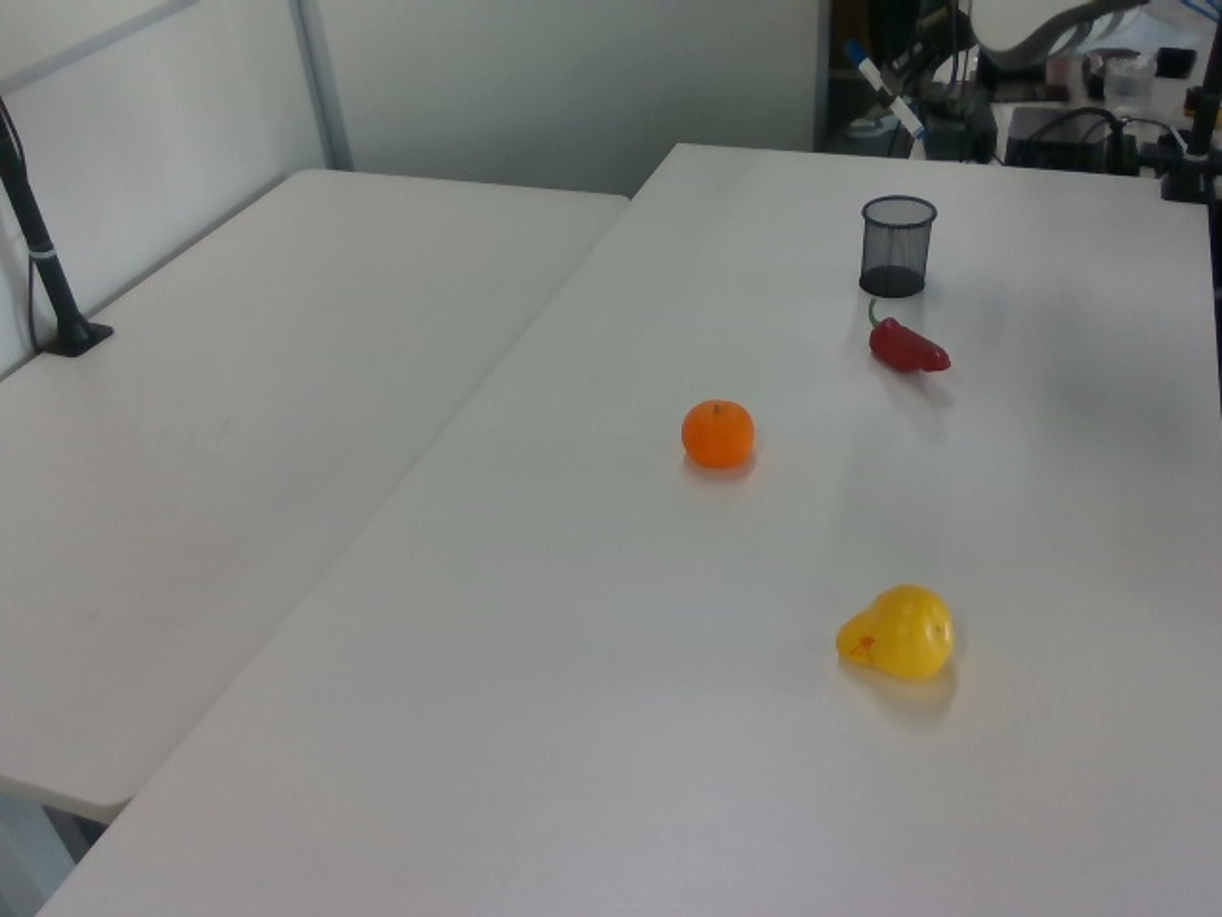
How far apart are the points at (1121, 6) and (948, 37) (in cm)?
27.3
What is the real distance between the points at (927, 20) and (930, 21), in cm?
0.5
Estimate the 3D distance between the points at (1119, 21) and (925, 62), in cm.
23.2
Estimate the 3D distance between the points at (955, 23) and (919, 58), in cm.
5.9
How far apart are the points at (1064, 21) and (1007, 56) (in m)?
0.063
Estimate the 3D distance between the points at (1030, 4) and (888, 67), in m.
0.256
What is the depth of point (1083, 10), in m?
1.002
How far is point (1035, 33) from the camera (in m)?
1.040
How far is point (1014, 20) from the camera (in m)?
1.043
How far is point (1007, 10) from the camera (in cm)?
104.4
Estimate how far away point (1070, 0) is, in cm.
100.6
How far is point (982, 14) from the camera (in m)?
1.064
